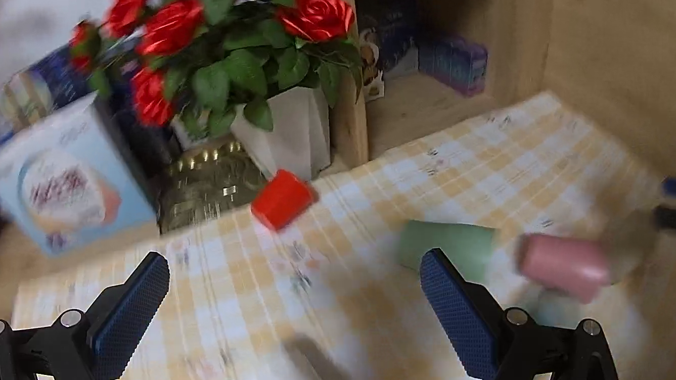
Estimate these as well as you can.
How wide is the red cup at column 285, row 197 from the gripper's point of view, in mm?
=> 74 mm
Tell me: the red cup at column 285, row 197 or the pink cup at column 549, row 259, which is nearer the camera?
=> the pink cup
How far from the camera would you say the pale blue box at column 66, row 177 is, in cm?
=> 40.6 cm
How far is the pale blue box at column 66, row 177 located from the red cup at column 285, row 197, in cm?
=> 35.7 cm
